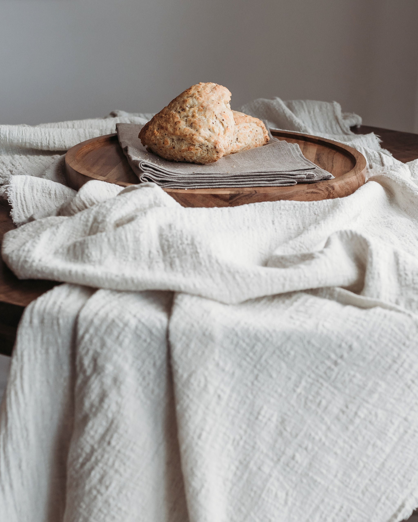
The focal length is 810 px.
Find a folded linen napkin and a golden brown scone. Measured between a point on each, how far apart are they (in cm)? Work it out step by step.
Folded linen napkin: at (222, 170), depth ≈ 92.7 cm
Golden brown scone: at (192, 126), depth ≈ 92.8 cm
Difference in the image plane ≈ 6.2 cm
Depth difference = 92.8 - 92.7 = 0.1 cm
Distance = √(difference in the image plane² + depth difference²) = √(6.2² + 0.1²) = 6.2 cm
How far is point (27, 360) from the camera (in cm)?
68.3
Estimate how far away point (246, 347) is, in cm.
67.1
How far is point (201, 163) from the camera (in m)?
0.953
